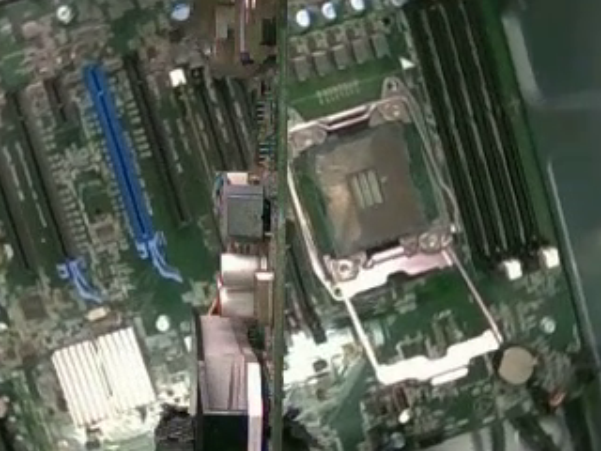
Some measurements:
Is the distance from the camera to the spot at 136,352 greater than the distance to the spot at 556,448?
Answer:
no
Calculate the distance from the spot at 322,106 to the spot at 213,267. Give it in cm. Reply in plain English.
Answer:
I get 10.0 cm.
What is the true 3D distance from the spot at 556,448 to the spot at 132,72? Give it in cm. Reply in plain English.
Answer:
Around 31.2 cm.
